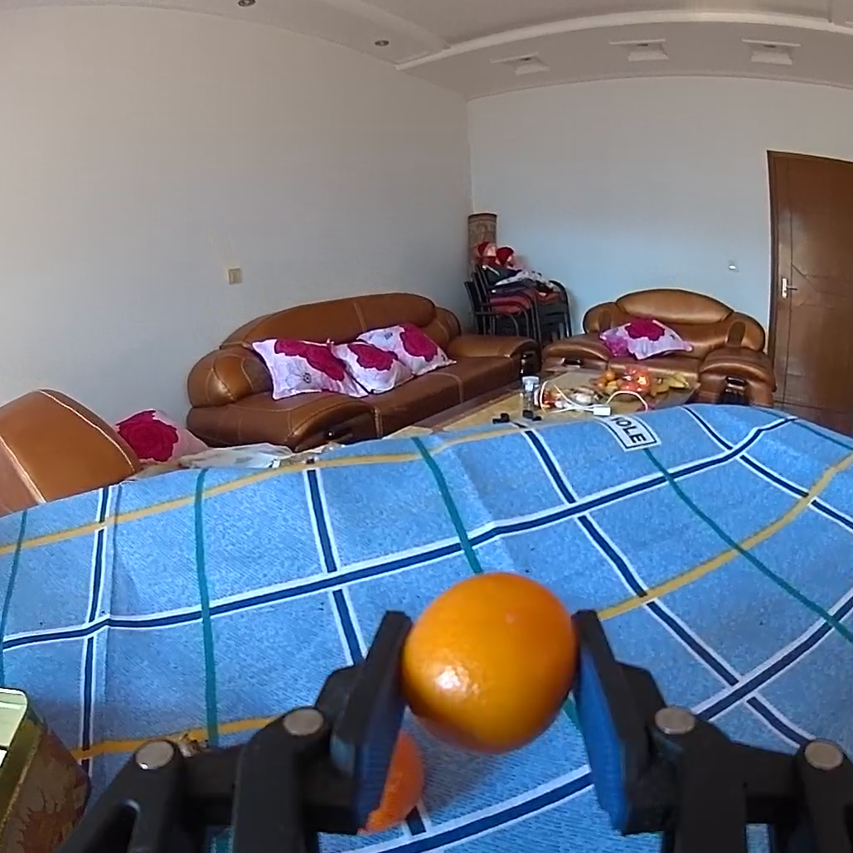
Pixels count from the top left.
Query: gripper aperture needed for the tangerine near <492, 650>? Give it in m.
Result: 0.034 m
Query: Along the viewing direction, how far away is the tangerine near <492, 650>? Give it in m.
Result: 0.093 m
